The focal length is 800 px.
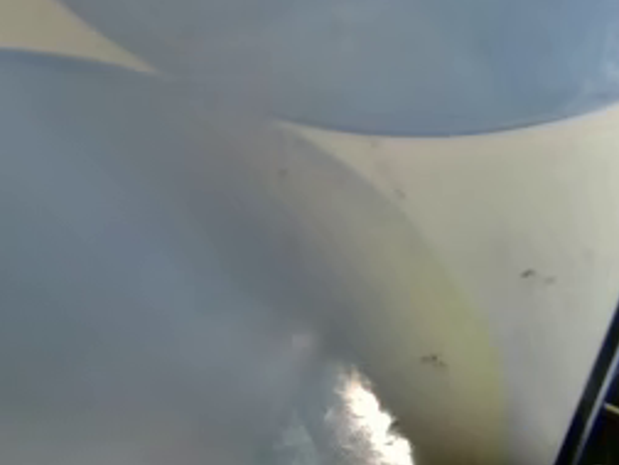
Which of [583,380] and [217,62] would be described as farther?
[583,380]

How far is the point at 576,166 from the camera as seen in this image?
0.07 meters

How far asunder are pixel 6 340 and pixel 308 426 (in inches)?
1.23

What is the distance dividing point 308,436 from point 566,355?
26 millimetres

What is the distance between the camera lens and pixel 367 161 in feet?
0.22

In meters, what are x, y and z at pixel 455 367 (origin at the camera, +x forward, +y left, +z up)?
(0.080, -0.014, -0.013)

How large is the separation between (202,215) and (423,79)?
21mm

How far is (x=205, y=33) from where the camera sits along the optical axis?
0.06m

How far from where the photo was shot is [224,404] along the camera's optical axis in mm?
79

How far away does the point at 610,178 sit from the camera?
0.230 feet

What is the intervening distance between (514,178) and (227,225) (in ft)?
0.08

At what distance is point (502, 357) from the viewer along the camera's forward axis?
8.0 cm

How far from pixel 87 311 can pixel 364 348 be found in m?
0.03

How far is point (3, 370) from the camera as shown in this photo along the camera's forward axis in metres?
0.07

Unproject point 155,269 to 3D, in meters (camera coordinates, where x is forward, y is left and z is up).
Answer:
(0.070, 0.014, -0.003)

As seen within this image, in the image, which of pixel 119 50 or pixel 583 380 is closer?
pixel 119 50

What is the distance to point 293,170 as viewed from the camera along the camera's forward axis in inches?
2.63

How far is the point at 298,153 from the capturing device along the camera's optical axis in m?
0.07

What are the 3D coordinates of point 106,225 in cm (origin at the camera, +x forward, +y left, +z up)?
(6.7, 1.7, 0.1)

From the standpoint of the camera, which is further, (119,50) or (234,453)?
(234,453)
